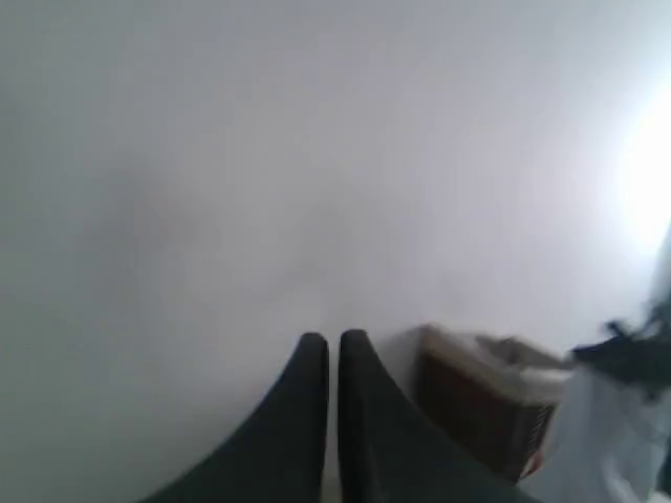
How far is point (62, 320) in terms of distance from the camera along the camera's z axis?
0.51m

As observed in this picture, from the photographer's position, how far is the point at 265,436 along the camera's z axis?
0.08 meters

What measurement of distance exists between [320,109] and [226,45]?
0.440ft

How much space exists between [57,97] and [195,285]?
232 millimetres

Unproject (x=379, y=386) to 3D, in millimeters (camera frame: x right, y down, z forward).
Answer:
(8, 28, 92)

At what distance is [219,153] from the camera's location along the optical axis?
21.86 inches

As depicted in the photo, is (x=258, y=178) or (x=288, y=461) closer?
(x=288, y=461)

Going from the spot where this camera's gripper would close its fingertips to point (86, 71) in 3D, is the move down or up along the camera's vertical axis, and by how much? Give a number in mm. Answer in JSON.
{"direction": "up", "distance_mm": 172}

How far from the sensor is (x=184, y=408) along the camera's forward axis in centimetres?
60.6

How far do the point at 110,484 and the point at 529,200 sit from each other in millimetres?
746

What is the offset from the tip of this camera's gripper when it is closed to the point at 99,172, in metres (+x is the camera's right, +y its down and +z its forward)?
(-0.221, -0.086, 0.372)

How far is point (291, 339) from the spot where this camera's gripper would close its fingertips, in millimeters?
565

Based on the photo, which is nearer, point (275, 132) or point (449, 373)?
point (275, 132)

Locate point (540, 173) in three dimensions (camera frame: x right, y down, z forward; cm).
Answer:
(35.6, -9.6, 89.4)

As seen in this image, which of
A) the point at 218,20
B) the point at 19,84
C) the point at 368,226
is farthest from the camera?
the point at 368,226

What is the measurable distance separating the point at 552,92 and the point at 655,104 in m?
0.35

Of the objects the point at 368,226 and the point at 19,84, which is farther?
the point at 368,226

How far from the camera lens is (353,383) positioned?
9.4cm

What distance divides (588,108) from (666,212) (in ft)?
1.48

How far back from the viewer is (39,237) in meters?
0.48

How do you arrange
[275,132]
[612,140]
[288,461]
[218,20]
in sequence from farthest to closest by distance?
[612,140] > [275,132] > [218,20] > [288,461]

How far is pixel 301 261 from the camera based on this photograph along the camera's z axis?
651 mm

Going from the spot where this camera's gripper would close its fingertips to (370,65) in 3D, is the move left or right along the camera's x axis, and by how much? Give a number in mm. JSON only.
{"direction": "right", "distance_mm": 46}

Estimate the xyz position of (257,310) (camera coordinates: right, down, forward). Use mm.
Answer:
(-93, 99, 630)

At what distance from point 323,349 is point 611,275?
1.19m

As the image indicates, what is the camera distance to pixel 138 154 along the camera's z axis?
1.669 feet

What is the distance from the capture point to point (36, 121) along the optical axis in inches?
17.86
